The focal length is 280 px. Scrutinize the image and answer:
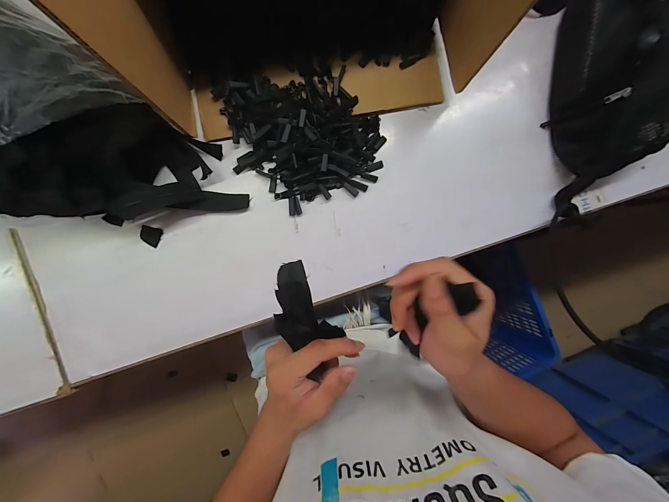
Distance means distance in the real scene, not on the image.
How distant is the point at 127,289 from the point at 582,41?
676 mm

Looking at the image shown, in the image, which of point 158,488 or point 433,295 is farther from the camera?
point 158,488

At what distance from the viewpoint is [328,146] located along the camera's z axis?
363 mm

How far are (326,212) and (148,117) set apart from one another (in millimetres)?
251

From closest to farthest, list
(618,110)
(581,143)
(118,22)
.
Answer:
(118,22) < (618,110) < (581,143)

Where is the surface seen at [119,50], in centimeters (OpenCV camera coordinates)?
(-18.2, -17.1, 24.0)

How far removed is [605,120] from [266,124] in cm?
42.0

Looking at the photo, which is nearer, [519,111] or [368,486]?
[368,486]

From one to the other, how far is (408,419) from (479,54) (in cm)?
42.0

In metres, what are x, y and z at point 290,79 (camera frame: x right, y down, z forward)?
(-0.059, -0.229, 0.377)

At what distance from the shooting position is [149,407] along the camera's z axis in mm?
1223

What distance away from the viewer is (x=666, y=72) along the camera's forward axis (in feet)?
0.992

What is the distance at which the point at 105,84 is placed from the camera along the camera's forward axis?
0.285 meters

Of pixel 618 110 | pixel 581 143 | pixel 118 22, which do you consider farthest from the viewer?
pixel 581 143

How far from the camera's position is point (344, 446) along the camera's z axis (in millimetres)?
294

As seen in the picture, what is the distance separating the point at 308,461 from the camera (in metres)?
0.290

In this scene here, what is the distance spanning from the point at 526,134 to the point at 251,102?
15.05 inches

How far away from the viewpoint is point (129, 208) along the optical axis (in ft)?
1.094

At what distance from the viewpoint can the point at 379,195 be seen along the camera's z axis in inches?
15.48

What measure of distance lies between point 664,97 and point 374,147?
12.69 inches

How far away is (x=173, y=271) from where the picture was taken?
388 mm

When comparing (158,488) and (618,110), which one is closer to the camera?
(618,110)

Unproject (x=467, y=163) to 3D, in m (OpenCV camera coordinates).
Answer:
(0.194, -0.128, 0.412)
